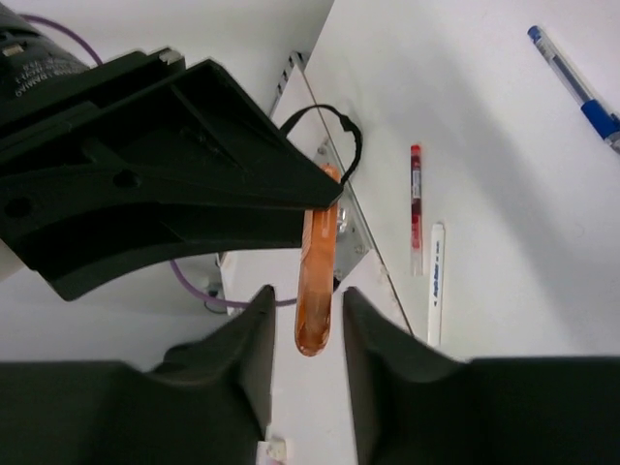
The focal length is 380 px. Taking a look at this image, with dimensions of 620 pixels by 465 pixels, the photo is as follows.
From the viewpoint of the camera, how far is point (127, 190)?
0.13 m

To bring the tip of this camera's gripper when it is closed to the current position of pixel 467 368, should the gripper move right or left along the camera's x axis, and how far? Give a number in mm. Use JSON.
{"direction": "right", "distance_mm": 17}

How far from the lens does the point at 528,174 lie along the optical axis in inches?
11.89

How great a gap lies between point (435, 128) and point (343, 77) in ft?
0.71

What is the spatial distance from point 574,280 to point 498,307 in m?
0.07

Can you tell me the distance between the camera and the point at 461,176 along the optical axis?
0.36 metres

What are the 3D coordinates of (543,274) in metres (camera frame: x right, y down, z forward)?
(0.173, 0.029, 0.289)

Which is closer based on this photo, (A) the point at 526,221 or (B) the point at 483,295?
(A) the point at 526,221

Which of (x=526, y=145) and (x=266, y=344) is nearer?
(x=266, y=344)

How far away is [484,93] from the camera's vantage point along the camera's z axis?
340mm

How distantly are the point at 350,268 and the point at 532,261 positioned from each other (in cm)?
24.7

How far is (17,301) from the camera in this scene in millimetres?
1177

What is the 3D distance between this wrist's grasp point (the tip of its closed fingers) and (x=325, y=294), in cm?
1.4

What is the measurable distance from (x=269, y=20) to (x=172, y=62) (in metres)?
0.60

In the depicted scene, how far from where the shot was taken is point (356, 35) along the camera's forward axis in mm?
522

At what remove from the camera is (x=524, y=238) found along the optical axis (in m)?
0.30

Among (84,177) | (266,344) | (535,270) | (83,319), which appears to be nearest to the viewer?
(266,344)

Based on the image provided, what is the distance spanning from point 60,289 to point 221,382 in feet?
0.44

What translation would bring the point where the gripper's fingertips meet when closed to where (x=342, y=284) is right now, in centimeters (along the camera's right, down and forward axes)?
(3.8, 4.3, 37.5)

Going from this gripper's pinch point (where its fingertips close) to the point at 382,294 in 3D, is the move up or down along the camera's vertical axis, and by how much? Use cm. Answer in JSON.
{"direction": "down", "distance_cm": 4.6}

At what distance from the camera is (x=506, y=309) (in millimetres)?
316

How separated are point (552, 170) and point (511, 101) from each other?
7.3 centimetres

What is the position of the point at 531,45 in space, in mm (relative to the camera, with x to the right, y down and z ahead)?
(172, -154, 302)

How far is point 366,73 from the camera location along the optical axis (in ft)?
1.64

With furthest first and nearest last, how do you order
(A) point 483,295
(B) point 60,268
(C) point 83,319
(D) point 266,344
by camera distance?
(C) point 83,319 > (A) point 483,295 > (B) point 60,268 > (D) point 266,344

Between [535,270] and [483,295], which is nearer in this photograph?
[535,270]

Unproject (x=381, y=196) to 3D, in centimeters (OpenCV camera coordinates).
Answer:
(7.8, -5.0, 46.6)
